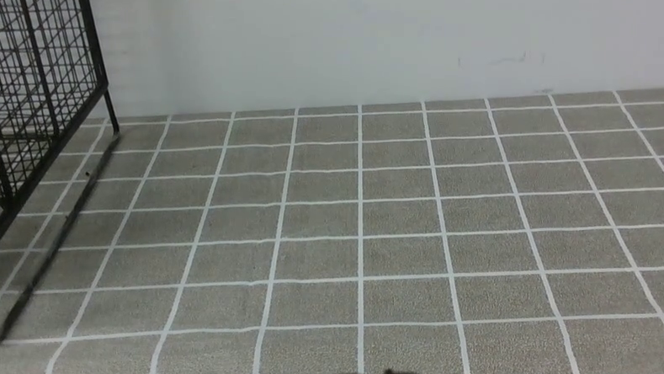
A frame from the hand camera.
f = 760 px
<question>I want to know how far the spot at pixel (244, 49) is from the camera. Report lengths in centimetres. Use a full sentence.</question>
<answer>The spot at pixel (244, 49) lies at roughly 57.5 cm from the camera.</answer>
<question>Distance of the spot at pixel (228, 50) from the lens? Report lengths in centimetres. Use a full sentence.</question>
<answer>From the lens, the spot at pixel (228, 50) is about 57.6 cm away.</answer>
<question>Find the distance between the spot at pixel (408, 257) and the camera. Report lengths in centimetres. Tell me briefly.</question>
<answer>The depth of the spot at pixel (408, 257) is 42.4 cm.</answer>
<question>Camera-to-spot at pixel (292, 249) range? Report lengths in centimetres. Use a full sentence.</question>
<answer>The spot at pixel (292, 249) has a depth from the camera of 44.0 cm.</answer>
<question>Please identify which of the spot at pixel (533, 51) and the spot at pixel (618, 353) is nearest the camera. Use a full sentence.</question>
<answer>Measured from the camera, the closer of the spot at pixel (533, 51) and the spot at pixel (618, 353) is the spot at pixel (618, 353).</answer>
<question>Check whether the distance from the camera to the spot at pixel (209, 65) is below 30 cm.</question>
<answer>No</answer>
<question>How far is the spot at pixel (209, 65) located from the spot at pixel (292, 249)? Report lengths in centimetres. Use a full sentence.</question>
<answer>A string stretched from the spot at pixel (209, 65) to the spot at pixel (292, 249) would measure 20.4 cm.</answer>
